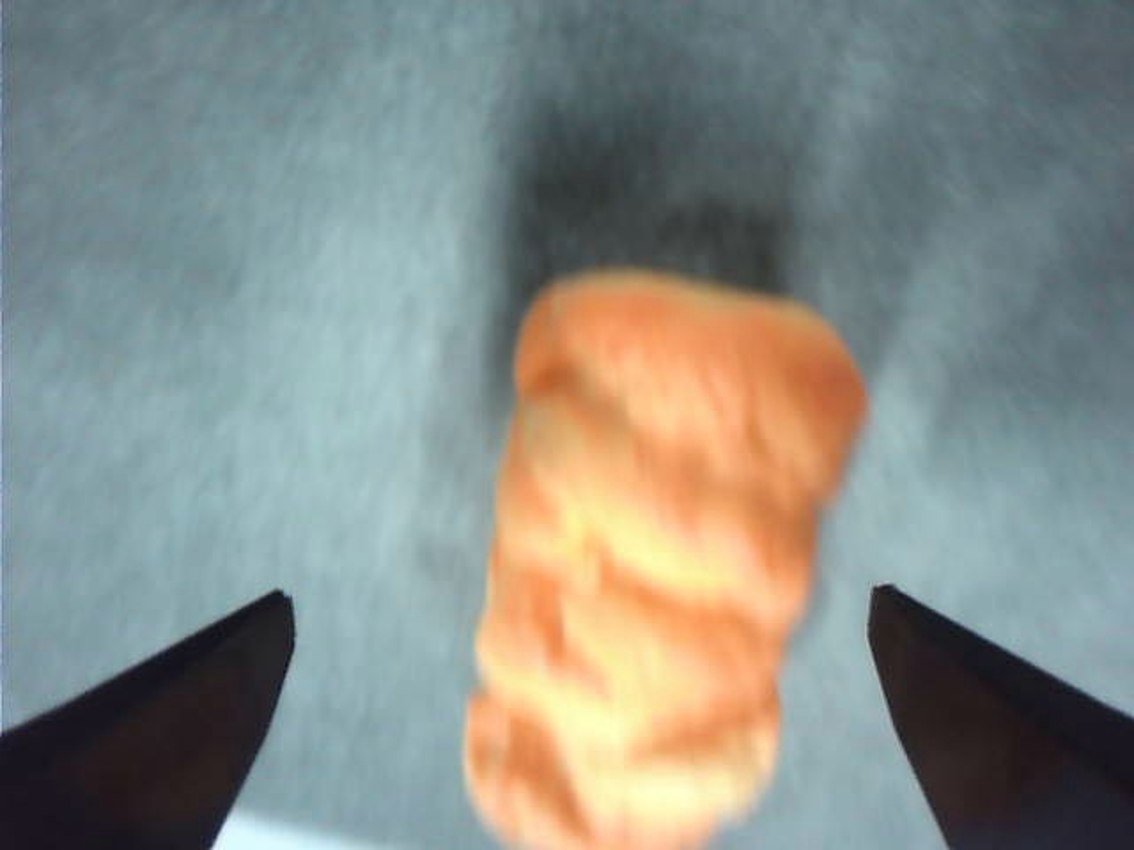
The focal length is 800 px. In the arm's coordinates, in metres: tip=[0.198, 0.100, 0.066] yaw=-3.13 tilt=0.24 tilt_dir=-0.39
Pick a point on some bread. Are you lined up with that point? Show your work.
Bread: pixel (660, 558)
Spot straight below the gripper: (590, 608)
Gap right in the image ≈ 0.010 m
Gap up in the image ≈ 0.010 m
Image right, in the arm's axes = (cos(yaw), sin(yaw)) = (cos(-3.13), sin(-3.13)) = (-1.000, -0.012)
Image up, in the arm's axes = (-sin(yaw), cos(yaw)) = (0.012, -1.000)
Move = gap right × image right + gap up × image up = 0.010 × (-1.000, -0.012) + 0.010 × (0.012, -1.000) = (-0.010, -0.010) m
New position = tip + move = (0.198, 0.100) + (-0.010, -0.010) = (0.188, 0.090) m
Distance to move = √((-0.010)² + (-0.010)²) = 0.014 m
Lined up (within 0.02 m)? 0.014 < 0.02, so yes
